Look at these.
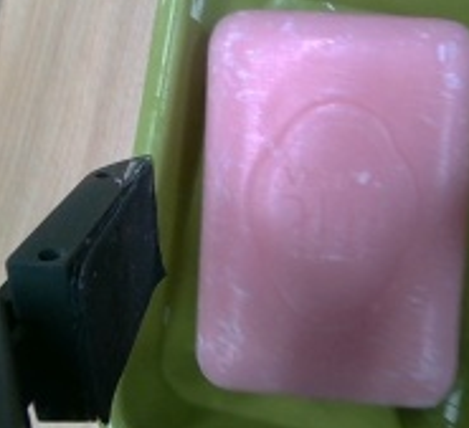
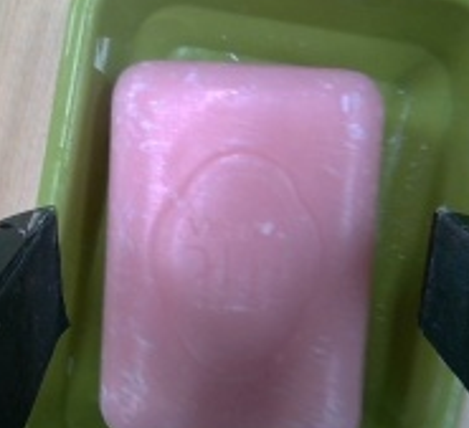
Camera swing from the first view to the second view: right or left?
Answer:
right
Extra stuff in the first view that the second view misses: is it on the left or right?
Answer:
left
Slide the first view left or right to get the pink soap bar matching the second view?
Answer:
left
